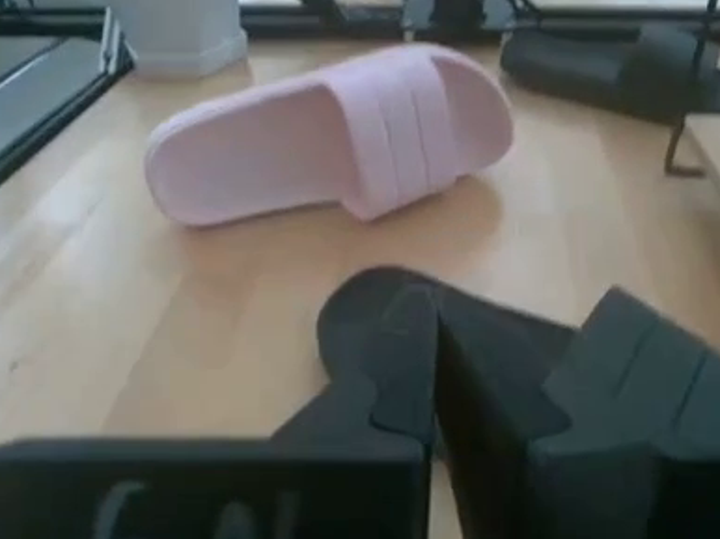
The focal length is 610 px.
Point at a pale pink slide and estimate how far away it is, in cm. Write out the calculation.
Location: (360, 135)
Edge pixels: (154, 199), (503, 97)
Size in pixels = √((503 − 154)² + (199 − 97)²) = 364 px
Real size ≈ 23.9 cm
Distance from the camera = focal length × real size / size in pixels = 610 × 23.9 / 364 = 40.1 cm
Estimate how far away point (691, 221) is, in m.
0.404
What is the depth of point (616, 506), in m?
0.048
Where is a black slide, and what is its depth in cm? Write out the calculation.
Location: (622, 77)
Edge pixels: (631, 114), (653, 25)
Size in pixels = √((653 − 631)² + (114 − 25)²) = 92 px
Real size ≈ 7.6 cm
Distance from the camera = focal length × real size / size in pixels = 610 × 7.6 / 92 = 50.4 cm
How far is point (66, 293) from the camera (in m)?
0.361
